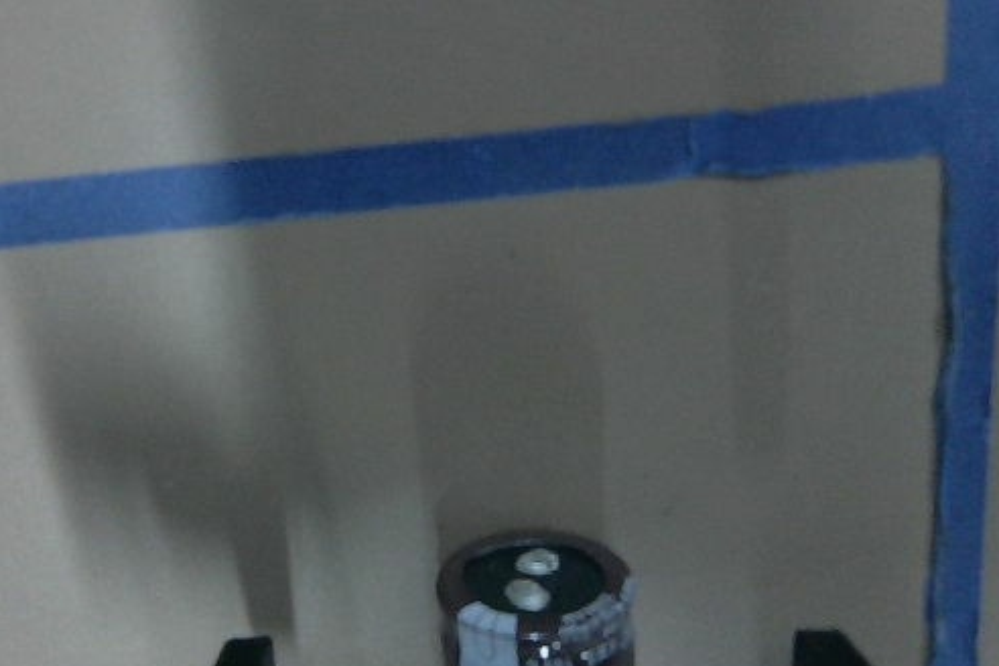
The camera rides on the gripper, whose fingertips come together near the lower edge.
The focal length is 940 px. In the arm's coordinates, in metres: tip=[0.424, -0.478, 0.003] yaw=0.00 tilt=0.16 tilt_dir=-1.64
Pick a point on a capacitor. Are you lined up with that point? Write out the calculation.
Capacitor: at (537, 602)
Going straight down, the gripper lands at: (526, 663)
Offset right in the picture ≈ 0.000 m
Offset up in the picture ≈ 0.022 m
Picture right, in the arm's axes = (cos(yaw), sin(yaw)) = (cos(0.00), sin(0.00)) = (1.000, 0.000)
Picture up, in the arm's axes = (-sin(yaw), cos(yaw)) = (0.000, 1.000)
Move = offset right × picture right + offset up × picture up = 0.000 × (1.000, 0.000) + 0.022 × (0.000, 1.000) = (0.000, 0.022) m
New position = tip + move = (0.424, -0.478) + (0.000, 0.022) = (0.424, -0.456) m
Length of the move = √(0.000² + 0.022²) = 0.022 m
Lined up (within 0.02 m)? 0.022 ≥ 0.02, so no
